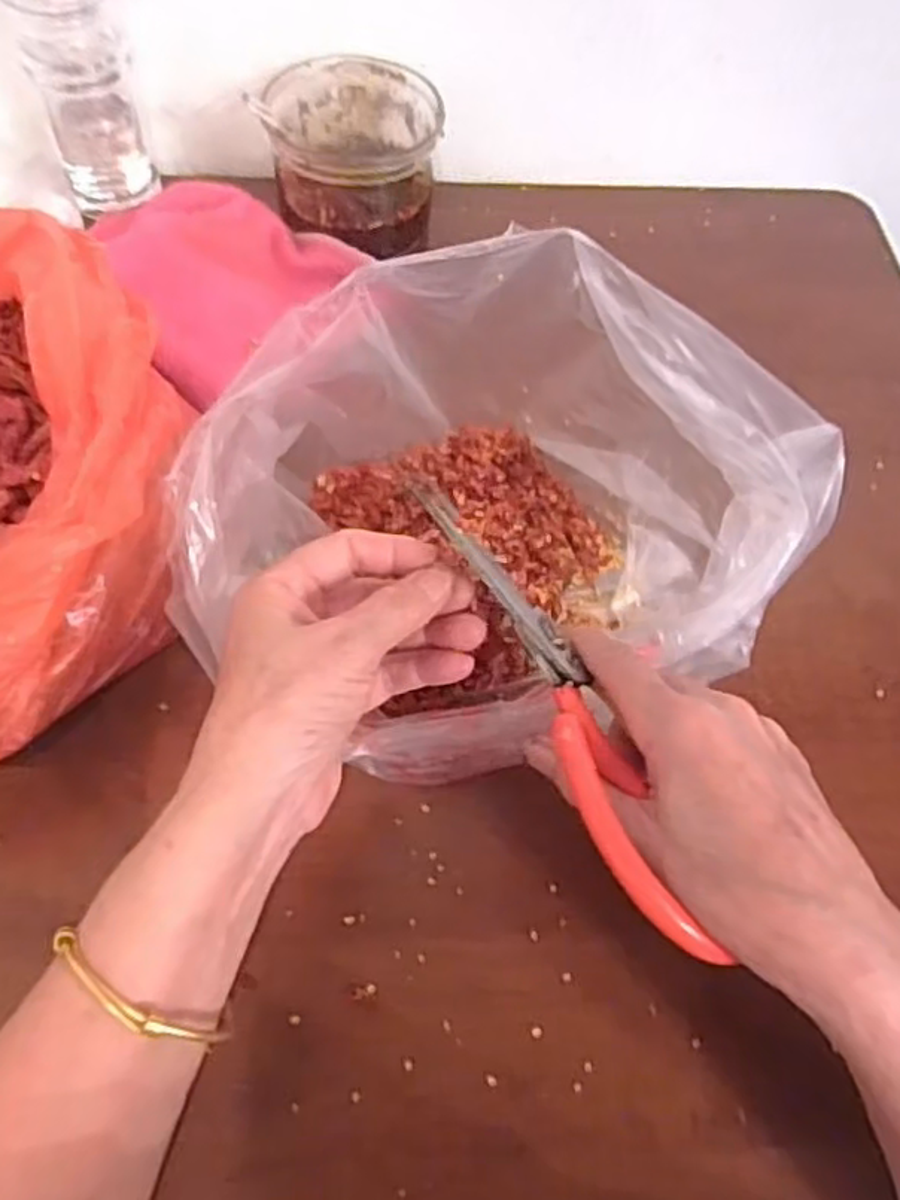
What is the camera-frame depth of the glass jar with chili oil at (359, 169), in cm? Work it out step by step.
Edge pixels: (362, 55), (362, 251)
Actual span across the view ≈ 11.9 cm
Span in pixels = 251 - 55 = 196 px
Focal length ≈ 910 px
Depth = focal length × actual span / span in pixels = 910 × 11.9 / 196 = 55.2 cm
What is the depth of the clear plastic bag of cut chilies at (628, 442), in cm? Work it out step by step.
Edge pixels: (274, 330), (745, 668)
Actual span across the view ≈ 25.2 cm
Span in pixels = √((745 - 274)² + (668 - 330)²) = 580 px
Depth = focal length × actual span / span in pixels = 910 × 25.2 / 580 = 39.5 cm
